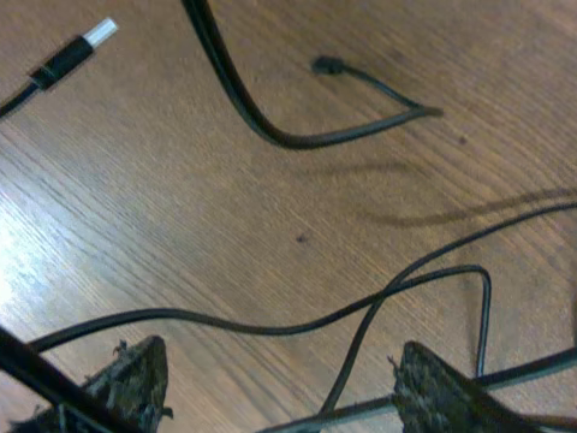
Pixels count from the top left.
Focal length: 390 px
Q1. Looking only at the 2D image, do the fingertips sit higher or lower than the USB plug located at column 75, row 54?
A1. Lower.

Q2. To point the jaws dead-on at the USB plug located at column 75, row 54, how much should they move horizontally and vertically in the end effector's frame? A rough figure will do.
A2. Left by 0.14 meters, up by 0.06 meters.

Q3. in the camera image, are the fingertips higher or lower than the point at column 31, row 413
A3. Higher.

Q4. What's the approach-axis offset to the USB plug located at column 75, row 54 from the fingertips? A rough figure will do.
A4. Approximately 0.20 meters.

